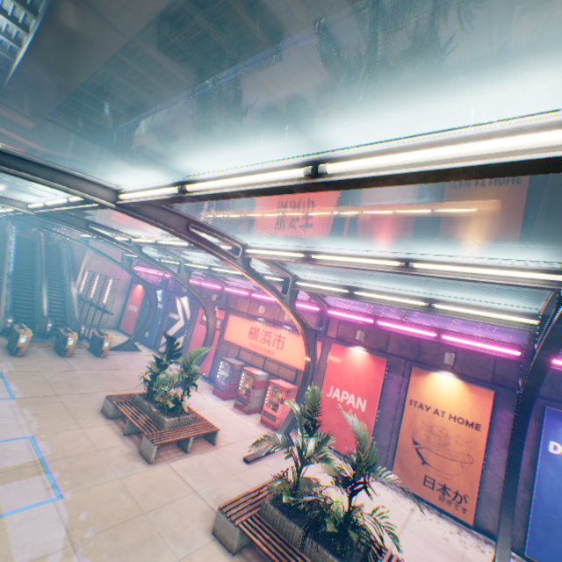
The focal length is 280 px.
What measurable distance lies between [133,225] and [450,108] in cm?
2580

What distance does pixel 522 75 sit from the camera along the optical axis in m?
7.96

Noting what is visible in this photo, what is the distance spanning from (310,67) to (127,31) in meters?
7.33

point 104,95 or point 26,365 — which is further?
point 104,95

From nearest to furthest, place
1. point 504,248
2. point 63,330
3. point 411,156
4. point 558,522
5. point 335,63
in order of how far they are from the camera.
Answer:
point 411,156 → point 558,522 → point 335,63 → point 63,330 → point 504,248

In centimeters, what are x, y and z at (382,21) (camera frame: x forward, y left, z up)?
(1077, -389, 994)

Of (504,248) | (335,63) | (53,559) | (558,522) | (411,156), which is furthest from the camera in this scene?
(504,248)

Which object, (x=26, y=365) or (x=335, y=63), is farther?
(x=26, y=365)

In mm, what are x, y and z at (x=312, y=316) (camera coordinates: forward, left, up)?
(14438, -1602, -1827)

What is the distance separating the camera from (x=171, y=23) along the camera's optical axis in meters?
11.3

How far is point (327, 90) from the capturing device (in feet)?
42.3

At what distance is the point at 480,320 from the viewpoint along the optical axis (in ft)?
23.0

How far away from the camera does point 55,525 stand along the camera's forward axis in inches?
231

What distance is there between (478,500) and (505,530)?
204 centimetres

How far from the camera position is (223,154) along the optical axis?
2039 cm

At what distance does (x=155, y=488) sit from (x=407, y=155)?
9597 millimetres

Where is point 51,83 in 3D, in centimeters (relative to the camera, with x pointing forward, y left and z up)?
(1441, 1177, 1011)

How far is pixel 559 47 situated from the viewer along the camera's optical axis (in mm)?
7195

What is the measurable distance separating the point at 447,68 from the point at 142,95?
15205mm

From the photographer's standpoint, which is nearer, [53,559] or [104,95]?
[53,559]

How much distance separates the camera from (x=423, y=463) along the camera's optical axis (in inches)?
401

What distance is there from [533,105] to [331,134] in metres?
8.53

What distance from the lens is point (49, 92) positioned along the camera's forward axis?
600 inches
